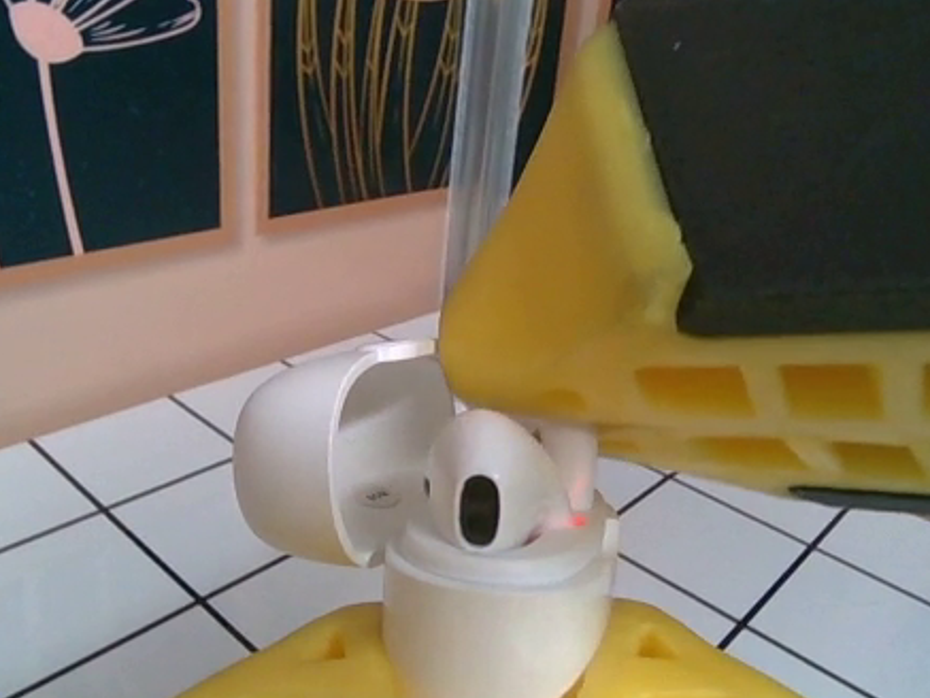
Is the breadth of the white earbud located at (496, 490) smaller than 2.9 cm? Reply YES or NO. YES
